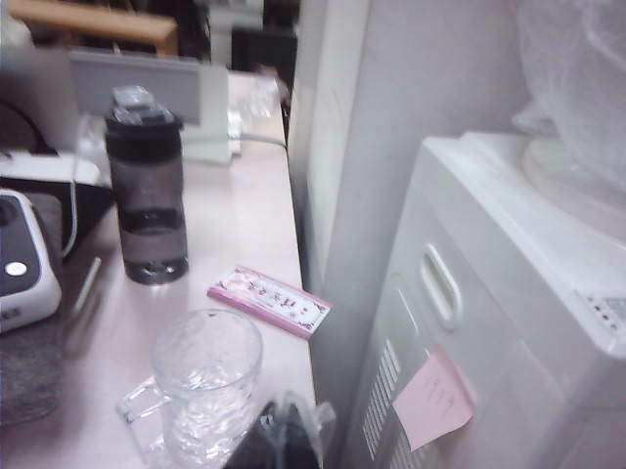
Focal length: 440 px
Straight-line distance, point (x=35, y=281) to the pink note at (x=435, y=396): 33.5 centimetres.
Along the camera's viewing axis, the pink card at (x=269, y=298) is 50.4 centimetres out.
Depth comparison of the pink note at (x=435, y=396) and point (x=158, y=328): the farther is point (x=158, y=328).
